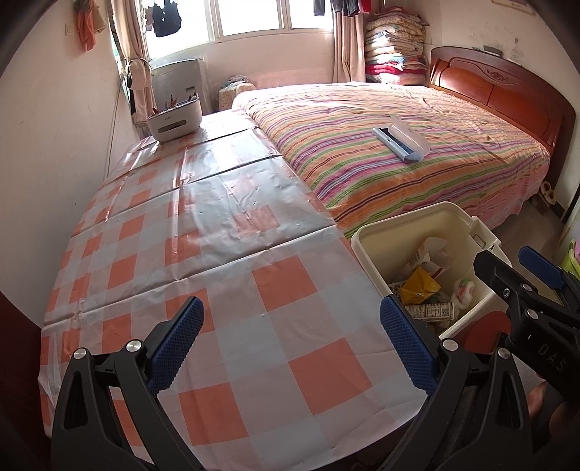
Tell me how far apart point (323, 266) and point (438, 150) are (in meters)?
0.46

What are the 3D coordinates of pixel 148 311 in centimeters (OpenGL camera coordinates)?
(-17.3, -8.8, -21.9)

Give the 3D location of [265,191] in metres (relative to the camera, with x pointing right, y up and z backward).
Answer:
(-0.042, 0.078, -0.364)

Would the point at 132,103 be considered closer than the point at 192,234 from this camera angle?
No

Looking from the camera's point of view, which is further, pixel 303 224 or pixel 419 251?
pixel 419 251

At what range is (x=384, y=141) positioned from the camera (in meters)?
0.44

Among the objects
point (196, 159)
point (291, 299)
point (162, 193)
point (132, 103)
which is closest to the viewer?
point (291, 299)

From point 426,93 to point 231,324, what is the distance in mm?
1945

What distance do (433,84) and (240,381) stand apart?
2726 millimetres

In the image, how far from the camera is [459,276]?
30.0 centimetres

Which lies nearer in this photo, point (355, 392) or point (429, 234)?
point (355, 392)

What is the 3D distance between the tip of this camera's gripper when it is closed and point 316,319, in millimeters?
89

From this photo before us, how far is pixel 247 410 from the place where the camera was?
146 millimetres

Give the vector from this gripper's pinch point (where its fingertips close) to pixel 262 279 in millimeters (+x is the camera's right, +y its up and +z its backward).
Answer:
(-31, -10, -113)

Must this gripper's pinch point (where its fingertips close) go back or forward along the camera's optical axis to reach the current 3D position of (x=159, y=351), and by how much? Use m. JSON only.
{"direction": "back", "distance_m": 0.065}

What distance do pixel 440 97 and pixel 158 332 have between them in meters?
1.98

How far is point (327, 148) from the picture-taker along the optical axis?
1.507ft

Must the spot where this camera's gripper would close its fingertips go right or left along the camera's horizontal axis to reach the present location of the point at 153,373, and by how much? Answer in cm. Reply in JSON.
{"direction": "left", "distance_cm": 4.8}

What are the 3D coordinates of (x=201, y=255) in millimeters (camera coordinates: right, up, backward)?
(-117, -22, -277)

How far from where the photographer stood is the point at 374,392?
147 mm

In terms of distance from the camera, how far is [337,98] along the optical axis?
2.781 feet

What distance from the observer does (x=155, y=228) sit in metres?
0.33

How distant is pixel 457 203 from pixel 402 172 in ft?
0.74

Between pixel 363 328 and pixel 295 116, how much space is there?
0.69m

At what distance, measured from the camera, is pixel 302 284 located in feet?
0.77

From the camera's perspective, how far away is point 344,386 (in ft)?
0.51

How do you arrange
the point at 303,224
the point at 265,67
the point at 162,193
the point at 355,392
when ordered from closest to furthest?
the point at 355,392 < the point at 303,224 < the point at 162,193 < the point at 265,67
